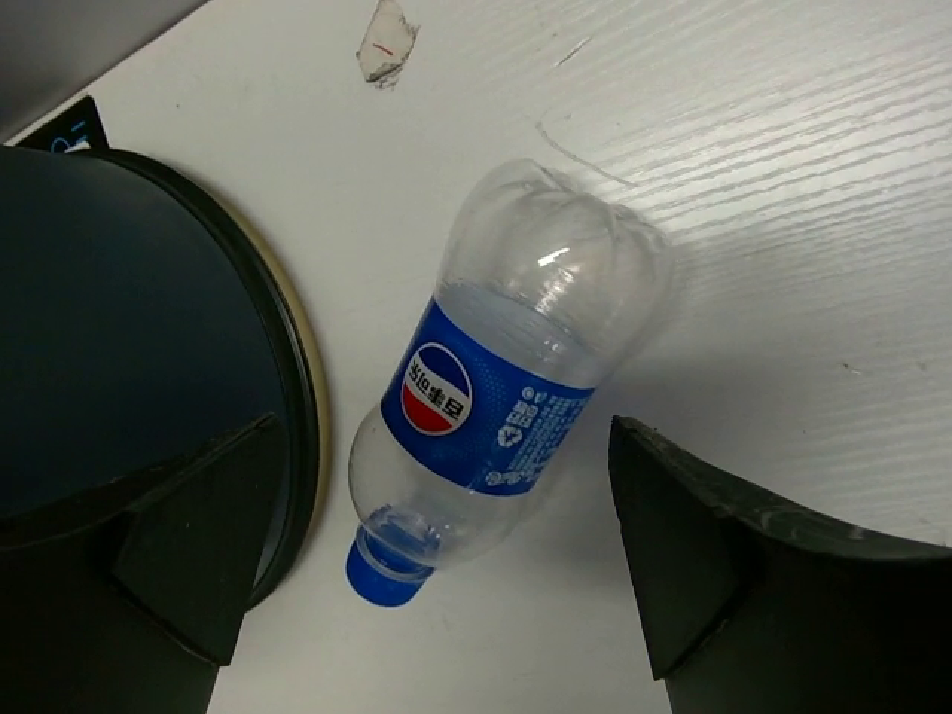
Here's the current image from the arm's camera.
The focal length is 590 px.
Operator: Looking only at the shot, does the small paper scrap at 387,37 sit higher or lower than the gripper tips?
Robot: Higher.
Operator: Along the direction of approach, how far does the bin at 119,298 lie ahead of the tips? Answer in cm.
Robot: 5 cm.
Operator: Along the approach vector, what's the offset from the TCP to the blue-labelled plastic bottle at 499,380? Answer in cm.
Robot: 1 cm.
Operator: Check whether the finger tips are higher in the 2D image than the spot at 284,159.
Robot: Nope.
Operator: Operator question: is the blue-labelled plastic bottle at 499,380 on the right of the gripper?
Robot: Yep.
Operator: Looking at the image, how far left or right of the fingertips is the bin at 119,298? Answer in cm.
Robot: 10 cm left.
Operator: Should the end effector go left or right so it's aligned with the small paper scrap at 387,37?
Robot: Left.
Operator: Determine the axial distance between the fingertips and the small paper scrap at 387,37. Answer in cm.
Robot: 14 cm.
